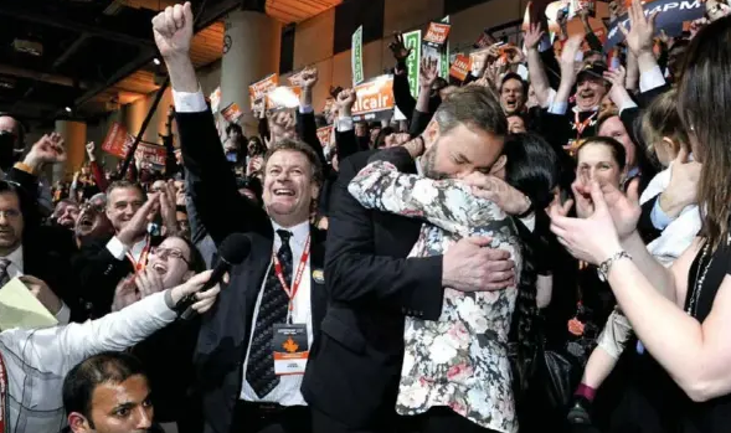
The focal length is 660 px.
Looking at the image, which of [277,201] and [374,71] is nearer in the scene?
[277,201]

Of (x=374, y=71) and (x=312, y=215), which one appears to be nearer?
(x=312, y=215)

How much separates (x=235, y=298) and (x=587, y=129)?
244 cm

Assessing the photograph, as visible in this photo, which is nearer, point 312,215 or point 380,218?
point 380,218

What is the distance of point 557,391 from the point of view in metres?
2.02

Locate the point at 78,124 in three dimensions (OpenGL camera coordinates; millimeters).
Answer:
(-9360, 2998, -21488)

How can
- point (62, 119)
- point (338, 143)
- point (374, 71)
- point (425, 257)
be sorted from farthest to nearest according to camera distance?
point (62, 119) → point (374, 71) → point (338, 143) → point (425, 257)

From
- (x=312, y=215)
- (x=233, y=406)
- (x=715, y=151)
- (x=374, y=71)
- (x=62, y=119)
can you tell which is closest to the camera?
(x=715, y=151)

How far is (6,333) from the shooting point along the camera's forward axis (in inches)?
91.1

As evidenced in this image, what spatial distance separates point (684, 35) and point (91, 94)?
18.3 metres

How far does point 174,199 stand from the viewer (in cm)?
365

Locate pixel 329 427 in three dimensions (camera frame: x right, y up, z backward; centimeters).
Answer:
(-10, -57, -177)

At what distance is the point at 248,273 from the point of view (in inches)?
91.6

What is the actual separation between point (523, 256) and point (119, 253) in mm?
1953

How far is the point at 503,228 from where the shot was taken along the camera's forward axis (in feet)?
5.59

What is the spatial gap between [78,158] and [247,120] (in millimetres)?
11812

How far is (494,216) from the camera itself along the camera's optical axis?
1.66m

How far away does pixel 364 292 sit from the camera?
170 centimetres

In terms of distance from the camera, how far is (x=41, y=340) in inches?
93.8

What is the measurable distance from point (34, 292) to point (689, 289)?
2.30 meters

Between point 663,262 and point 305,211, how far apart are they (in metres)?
1.28

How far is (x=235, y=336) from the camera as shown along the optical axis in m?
2.22

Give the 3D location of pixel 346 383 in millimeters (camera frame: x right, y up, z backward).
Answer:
(-49, -441, -1738)
